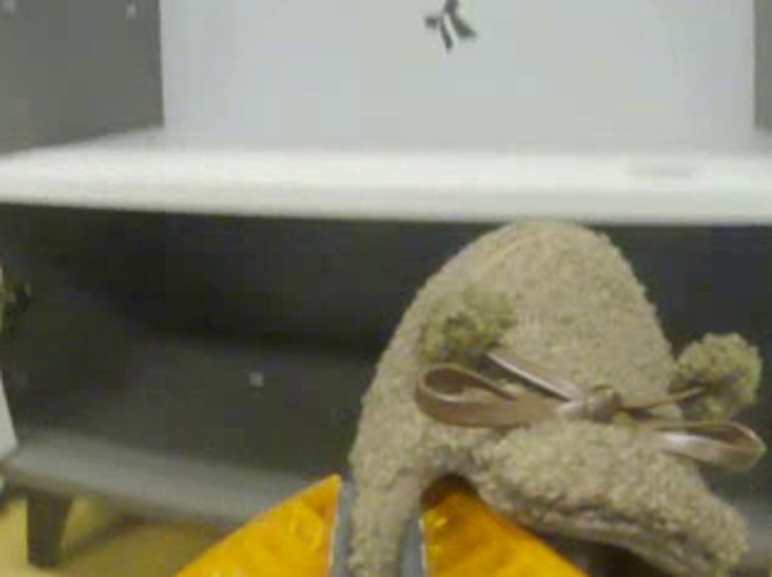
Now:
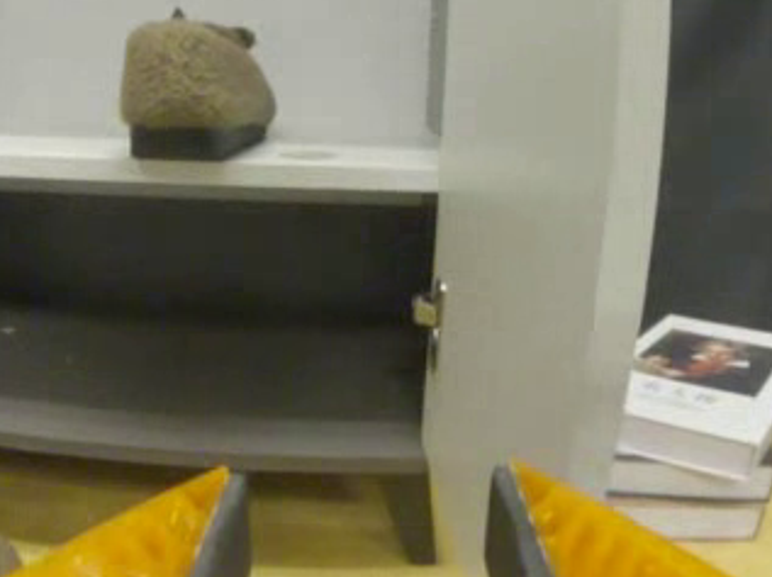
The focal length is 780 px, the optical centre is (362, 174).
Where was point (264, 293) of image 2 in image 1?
hidden
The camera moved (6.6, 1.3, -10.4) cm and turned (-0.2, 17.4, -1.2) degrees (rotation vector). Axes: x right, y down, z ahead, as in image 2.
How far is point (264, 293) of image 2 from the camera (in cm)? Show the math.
In image 1: hidden, so can't triangulate
Depth by eye ~ 70.5 cm
